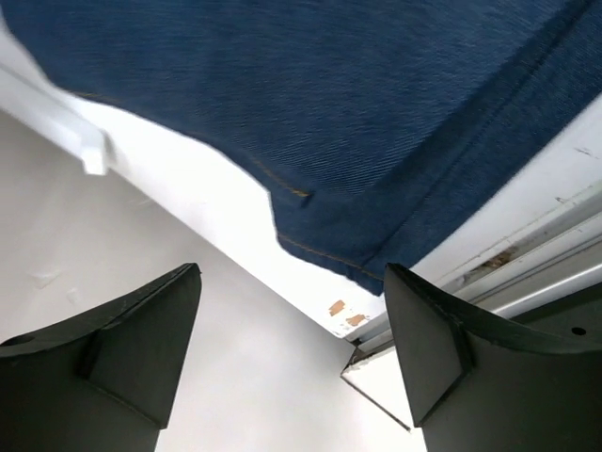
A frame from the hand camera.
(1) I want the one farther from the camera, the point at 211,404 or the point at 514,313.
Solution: It's the point at 211,404.
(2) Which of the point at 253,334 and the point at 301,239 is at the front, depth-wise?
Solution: The point at 301,239 is closer.
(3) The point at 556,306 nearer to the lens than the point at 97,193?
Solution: yes
